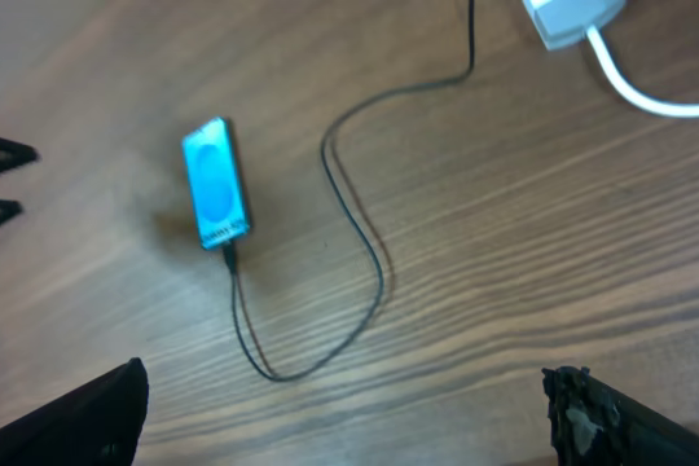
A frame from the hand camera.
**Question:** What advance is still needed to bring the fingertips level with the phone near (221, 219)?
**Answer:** Something like 360 millimetres.

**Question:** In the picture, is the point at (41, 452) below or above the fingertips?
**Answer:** The point at (41, 452) appears below the fingertips in the picture.

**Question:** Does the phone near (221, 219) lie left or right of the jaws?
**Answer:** Hmm, left.

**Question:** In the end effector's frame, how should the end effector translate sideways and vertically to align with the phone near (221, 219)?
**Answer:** The gripper should go 145 millimetres to the left and 111 millimetres down.

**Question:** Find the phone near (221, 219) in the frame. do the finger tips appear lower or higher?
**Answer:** The finger tips are lower in the frame.

